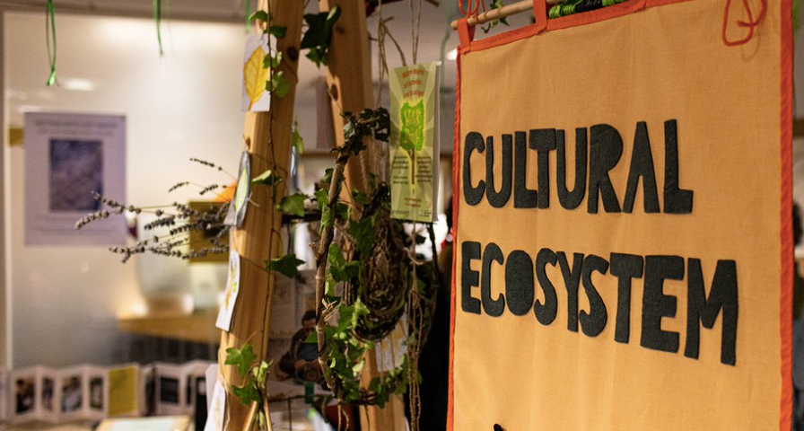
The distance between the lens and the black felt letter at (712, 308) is 4.5 ft.
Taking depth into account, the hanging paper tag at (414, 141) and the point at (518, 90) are 0.8 ft apart.
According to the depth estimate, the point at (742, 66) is 4.4 ft from the camera.
